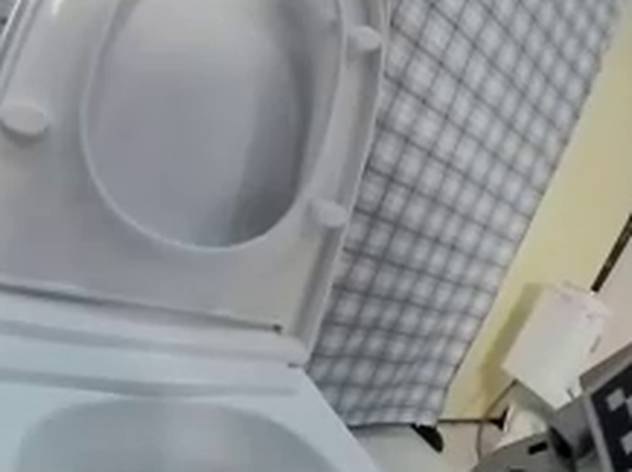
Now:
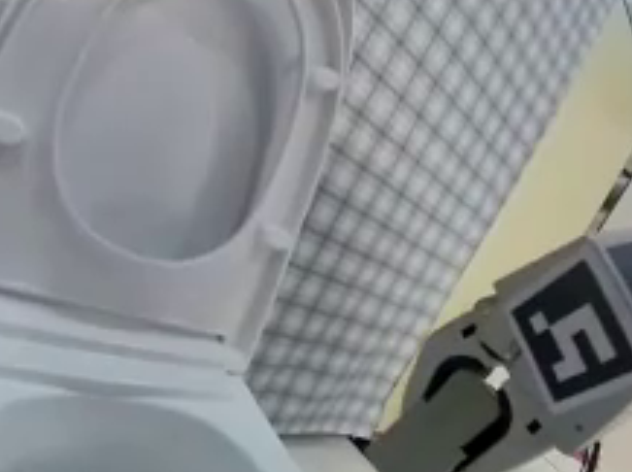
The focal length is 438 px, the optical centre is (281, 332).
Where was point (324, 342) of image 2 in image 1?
[381, 327]
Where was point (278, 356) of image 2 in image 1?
[334, 345]
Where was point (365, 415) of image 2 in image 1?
[428, 401]
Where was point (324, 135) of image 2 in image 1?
[369, 102]
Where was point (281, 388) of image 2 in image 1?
[339, 379]
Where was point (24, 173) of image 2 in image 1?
[55, 167]
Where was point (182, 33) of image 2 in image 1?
[207, 6]
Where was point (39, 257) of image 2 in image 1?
[78, 255]
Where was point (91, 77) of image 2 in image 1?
[116, 60]
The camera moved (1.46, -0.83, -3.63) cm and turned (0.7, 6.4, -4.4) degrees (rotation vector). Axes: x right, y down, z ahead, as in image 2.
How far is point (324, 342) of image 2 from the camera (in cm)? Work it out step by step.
Same point in image 1: (381, 327)
Lens distortion: small
Without the rotation = (381, 327) rotated by (-0.7, -6.4, 4.4) degrees = (331, 338)
Disparity in x = 331 - 324 = 7 px, too small to triangulate
Depth by eye ~ 109.8 cm
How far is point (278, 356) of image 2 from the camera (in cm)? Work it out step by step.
Same point in image 1: (334, 345)
Lens distortion: small
Without the rotation = (334, 345) rotated by (-0.7, -6.4, 4.4) degrees = (284, 352)
Disparity in x = 284 - 278 = 6 px, too small to triangulate
Depth by eye ~ 103.8 cm
